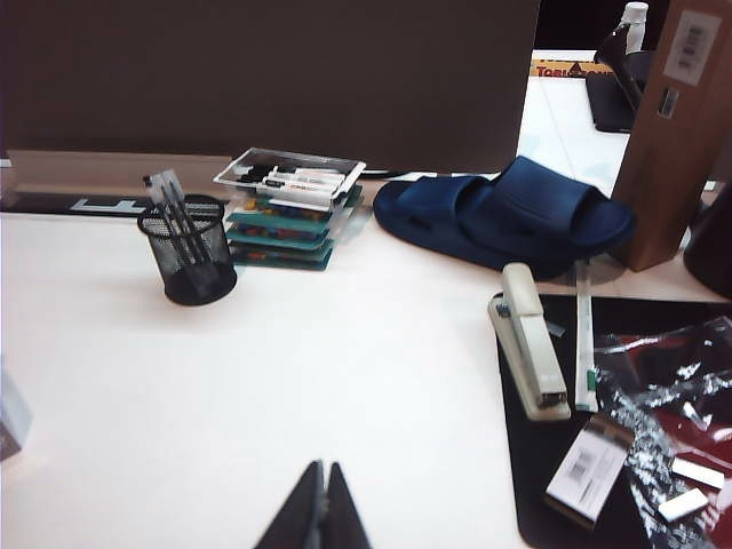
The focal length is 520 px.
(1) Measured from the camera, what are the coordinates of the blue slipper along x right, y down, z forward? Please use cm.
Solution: (18.8, -5.7, 56.7)
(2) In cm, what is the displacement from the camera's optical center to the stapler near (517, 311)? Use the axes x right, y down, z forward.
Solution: (13.7, 3.7, 49.1)
